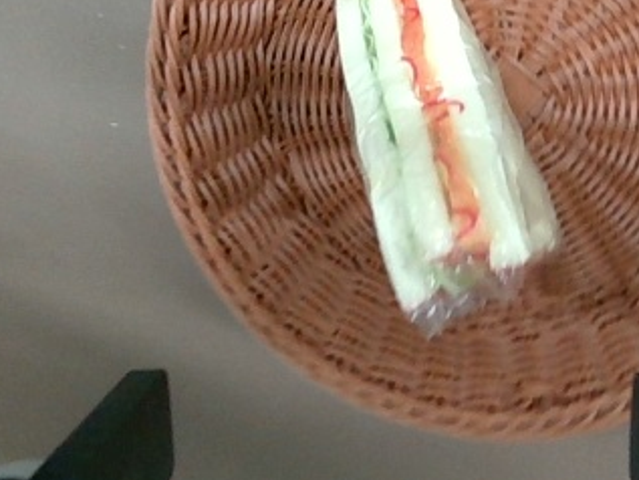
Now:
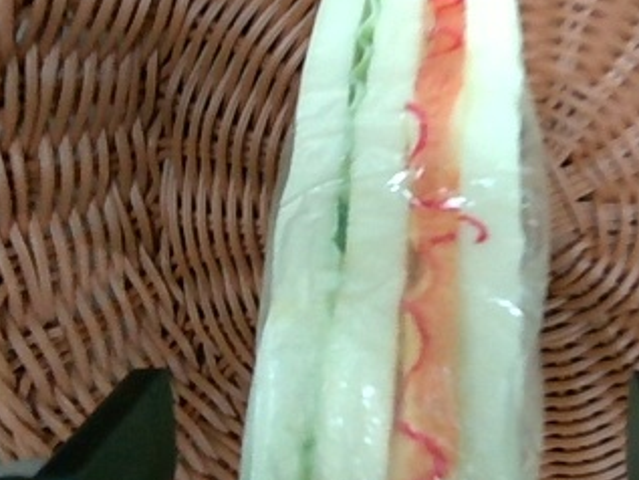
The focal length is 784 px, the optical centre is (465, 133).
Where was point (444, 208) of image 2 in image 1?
[438, 102]
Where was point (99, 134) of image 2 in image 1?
[246, 151]
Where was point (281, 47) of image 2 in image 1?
[327, 57]
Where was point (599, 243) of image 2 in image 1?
[561, 96]
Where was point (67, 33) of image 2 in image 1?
[207, 99]
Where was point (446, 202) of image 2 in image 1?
[438, 98]
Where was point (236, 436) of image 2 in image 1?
[397, 301]
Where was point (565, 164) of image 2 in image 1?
[521, 56]
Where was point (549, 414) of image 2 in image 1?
[579, 215]
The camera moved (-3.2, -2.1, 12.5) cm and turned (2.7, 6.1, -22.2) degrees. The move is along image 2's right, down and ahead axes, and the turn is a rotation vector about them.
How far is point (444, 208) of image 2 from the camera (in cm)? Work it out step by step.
Same point in image 1: (438, 102)
Lens distortion: small
Without the rotation = (438, 102) rotated by (-2.7, -6.1, 22.2) degrees = (363, 114)
Shift in y = 114 − 208 = -94 px
Pixels from centre = 114 − 133 = -19 px
Depth = (focal length × move down − pixels from centre × move ahead) / shift = (784 × (-2.1) − (-19) × 12.5) / (-94) = (-1646.4 − (-237.5)) / (-94) = -1408.9 / (-94) = 15.0 cm
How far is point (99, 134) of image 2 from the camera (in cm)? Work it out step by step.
Same point in image 1: (246, 151)
Lens distortion: small
Without the rotation = (246, 151) rotated by (-2.7, -6.1, 22.2) degrees = (158, 85)
Shift in x = 158 − 99 = 59 px
Pixels from centre = 158 − 465 = -307 px
Depth = (focal length × move right − pixels from centre × move ahead) / shift = (784 × (-3.2) − (-307) × 12.5) / 59 = (-2508.8 − (-3837.5)) / 59 = 1328.7 / 59 = 22.5 cm
